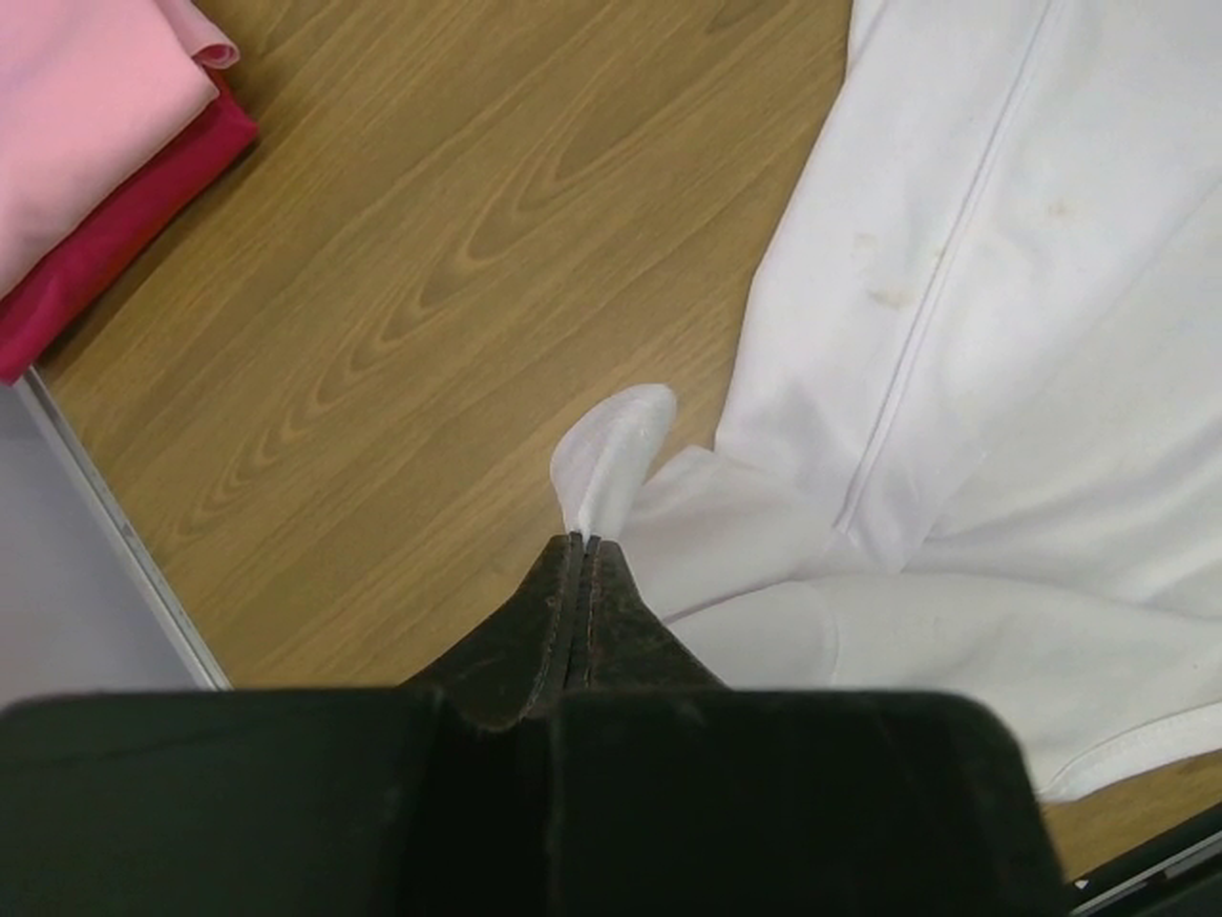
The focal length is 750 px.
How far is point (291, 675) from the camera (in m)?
0.404
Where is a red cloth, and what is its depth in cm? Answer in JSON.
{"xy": [83, 266], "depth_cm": 38.2}
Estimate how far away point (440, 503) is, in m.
0.379
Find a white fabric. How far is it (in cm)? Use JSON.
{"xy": [957, 491], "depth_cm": 32.0}
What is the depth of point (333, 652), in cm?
39.7
